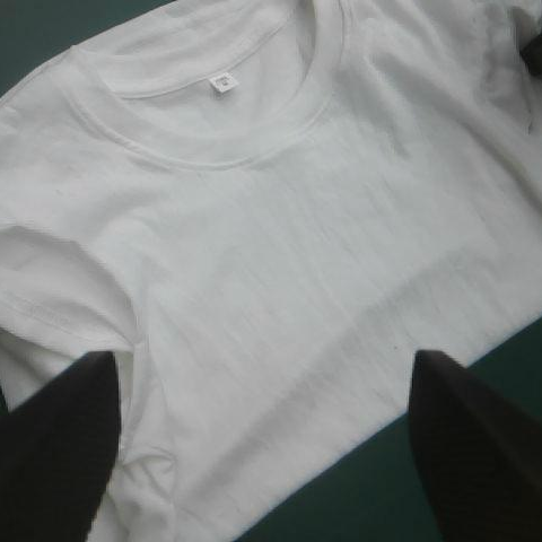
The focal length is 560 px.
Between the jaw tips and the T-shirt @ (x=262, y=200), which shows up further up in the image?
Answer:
the T-shirt @ (x=262, y=200)
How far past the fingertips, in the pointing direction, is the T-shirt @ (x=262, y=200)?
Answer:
24 centimeters
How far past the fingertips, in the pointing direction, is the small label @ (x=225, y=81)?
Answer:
28 centimeters
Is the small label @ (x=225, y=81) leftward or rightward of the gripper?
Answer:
left
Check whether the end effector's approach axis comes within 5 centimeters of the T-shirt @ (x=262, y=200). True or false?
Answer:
true
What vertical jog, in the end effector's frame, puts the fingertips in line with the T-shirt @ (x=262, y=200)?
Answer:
down by 3 centimeters
